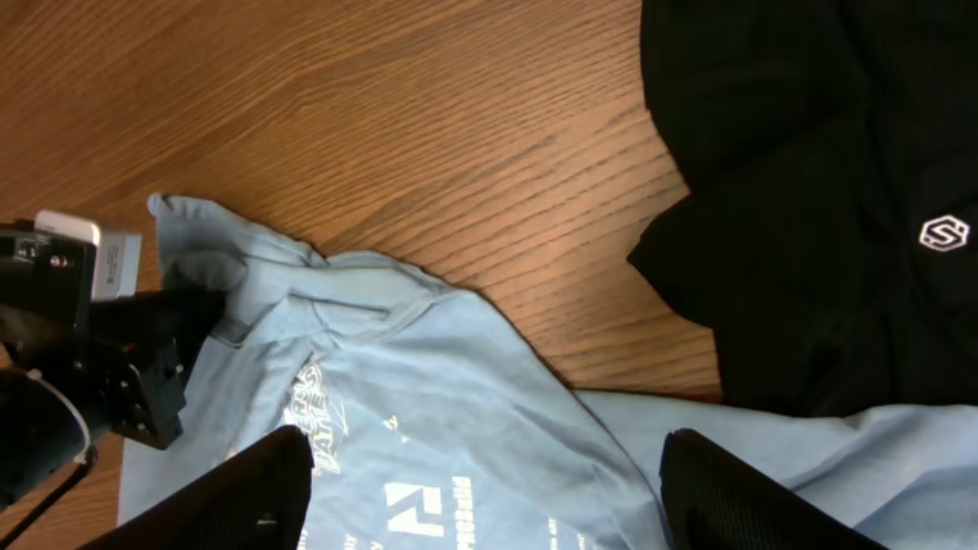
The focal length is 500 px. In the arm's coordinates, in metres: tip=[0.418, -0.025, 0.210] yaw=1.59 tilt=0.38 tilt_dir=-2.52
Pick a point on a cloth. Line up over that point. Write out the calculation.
Cloth: at (477, 459)
Spot straight below the gripper: (565, 290)
Error right in the image ≈ -0.054 m
Error up in the image ≈ -0.116 m
Image right, in the arm's axes = (cos(yaw), sin(yaw)) = (cos(1.59), sin(1.59)) = (-0.019, 1.000)
Image up, in the arm's axes = (-sin(yaw), cos(yaw)) = (-1.000, -0.019)
Move = error right × image right + error up × image up = -0.054 × (-0.019, 1.000) + (-0.116) × (-1.000, -0.019) = (0.117, -0.052) m
New position = tip + move = (0.418, -0.025) + (0.117, -0.052) = (0.535, -0.077) m
Distance to move = √(0.117² + (-0.052)²) = 0.128 m
Lined up before moving (within 0.02 m)? 0.128 ≥ 0.02, so no
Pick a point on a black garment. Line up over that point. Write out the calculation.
Black garment: at (813, 92)
Spot straight below the gripper: (565, 290)
Error right in the image ≈ 0.119 m
Error up in the image ≈ 0.107 m
Image right, in the arm's axes = (cos(yaw), sin(yaw)) = (cos(1.59), sin(1.59)) = (-0.019, 1.000)
Image up, in the arm's axes = (-sin(yaw), cos(yaw)) = (-1.000, -0.019)
Move = error right × image right + error up × image up = 0.119 × (-0.019, 1.000) + 0.107 × (-1.000, -0.019) = (-0.109, 0.117) m
New position = tip + move = (0.418, -0.025) + (-0.109, 0.117) = (0.309, 0.092) m
Distance to move = √((-0.109)² + 0.117²) = 0.160 m
Lined up before moving (within 0.02 m)? 0.160 ≥ 0.02, so no
